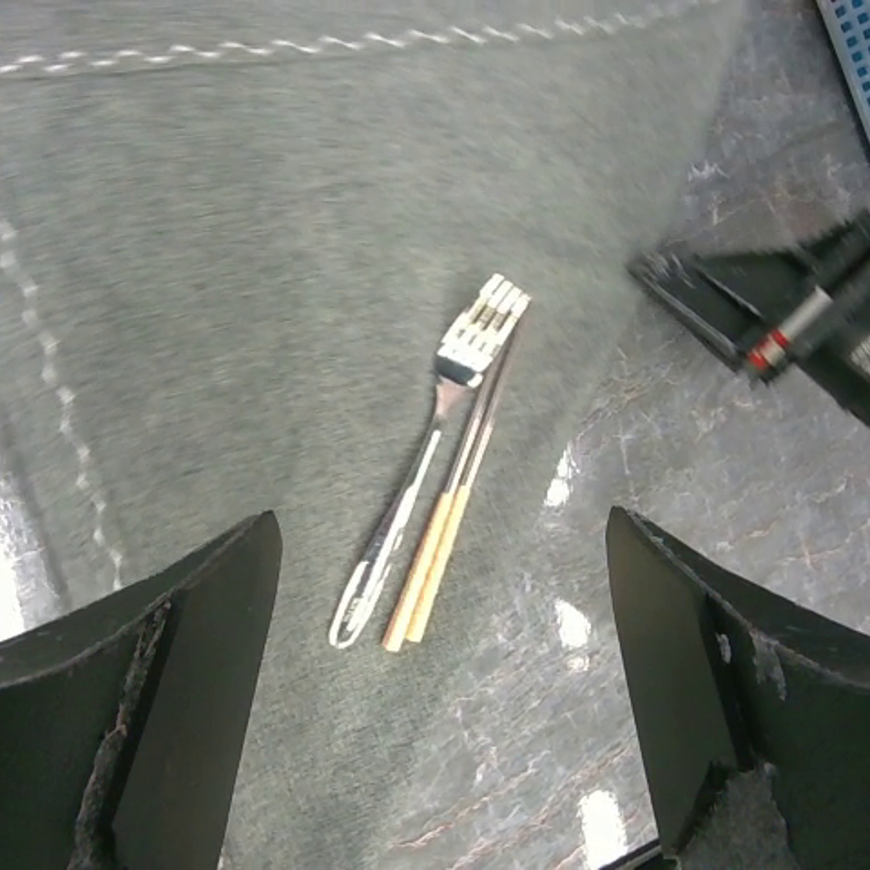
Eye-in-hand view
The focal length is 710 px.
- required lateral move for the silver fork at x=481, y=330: right
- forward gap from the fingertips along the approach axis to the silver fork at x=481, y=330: 19.7 cm
